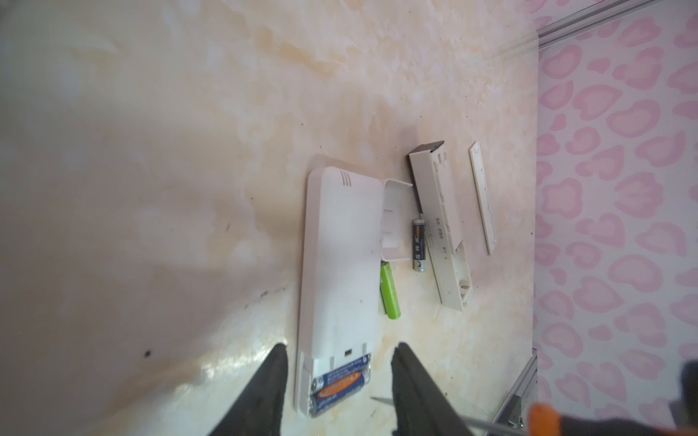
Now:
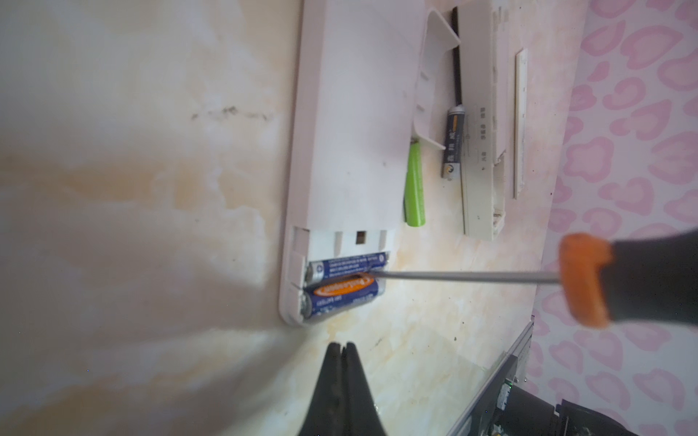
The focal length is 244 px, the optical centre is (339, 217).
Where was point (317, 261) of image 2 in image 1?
[319, 376]
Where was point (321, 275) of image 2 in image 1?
[322, 384]
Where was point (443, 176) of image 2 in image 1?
[414, 268]
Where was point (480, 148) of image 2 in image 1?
[441, 244]
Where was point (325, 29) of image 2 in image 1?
[317, 239]
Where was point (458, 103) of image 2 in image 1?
[420, 212]
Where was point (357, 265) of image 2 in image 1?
[346, 370]
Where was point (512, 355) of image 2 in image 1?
[514, 395]
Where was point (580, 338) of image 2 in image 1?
[583, 369]
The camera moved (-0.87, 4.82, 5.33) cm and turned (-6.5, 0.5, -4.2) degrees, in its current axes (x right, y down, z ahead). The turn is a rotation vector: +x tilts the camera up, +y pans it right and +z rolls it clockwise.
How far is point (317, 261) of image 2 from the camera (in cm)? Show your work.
In image 1: (319, 376)
Lens distortion: small, but non-square pixels can throw off triangulation
Depth ≈ 8.3 cm
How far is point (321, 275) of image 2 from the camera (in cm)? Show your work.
In image 1: (322, 384)
Lens distortion: small, but non-square pixels can throw off triangulation
Depth ≈ 8.6 cm
